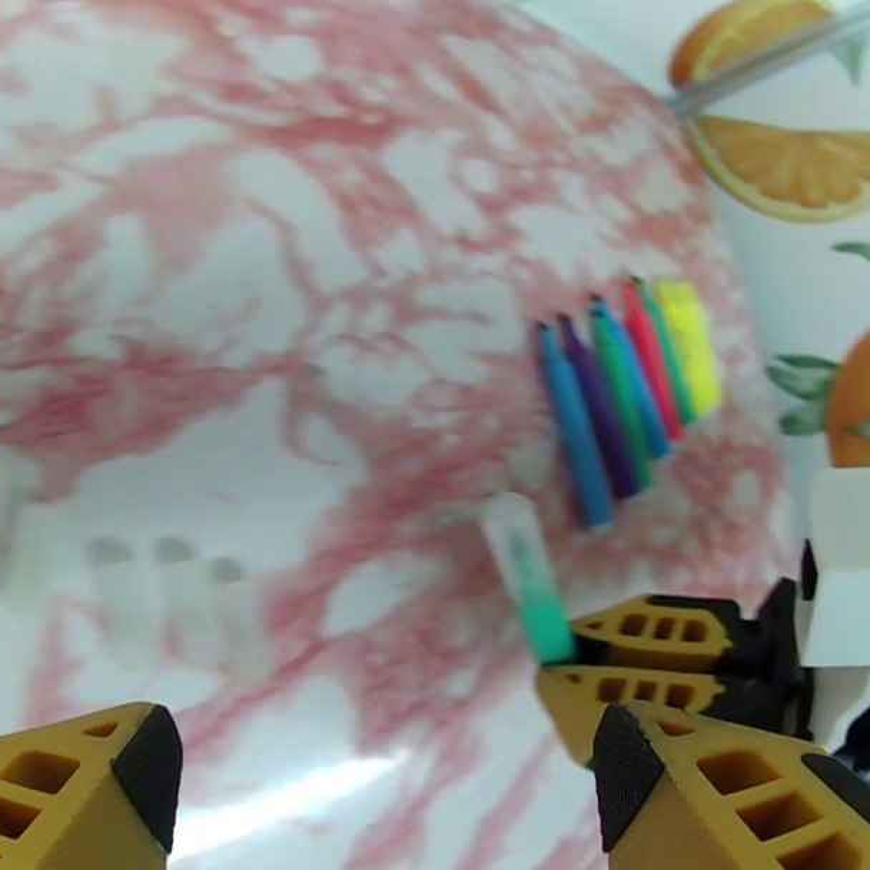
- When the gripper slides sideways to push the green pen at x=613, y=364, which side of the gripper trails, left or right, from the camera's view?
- Left
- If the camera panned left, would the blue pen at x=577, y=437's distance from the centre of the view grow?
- Yes
